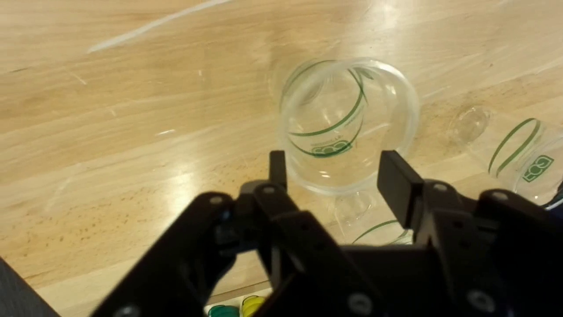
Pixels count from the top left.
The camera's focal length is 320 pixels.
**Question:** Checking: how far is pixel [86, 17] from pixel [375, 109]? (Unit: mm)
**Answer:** 266 mm

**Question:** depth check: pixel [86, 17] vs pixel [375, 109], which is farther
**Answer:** Pixel [375, 109]

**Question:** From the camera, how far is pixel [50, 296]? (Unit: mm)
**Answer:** 356 mm

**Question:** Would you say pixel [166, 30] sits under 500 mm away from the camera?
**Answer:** Yes

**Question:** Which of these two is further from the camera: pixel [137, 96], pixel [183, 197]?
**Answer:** Pixel [183, 197]

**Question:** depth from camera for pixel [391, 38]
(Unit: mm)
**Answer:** 304 mm

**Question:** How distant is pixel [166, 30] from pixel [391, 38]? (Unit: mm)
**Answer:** 200 mm

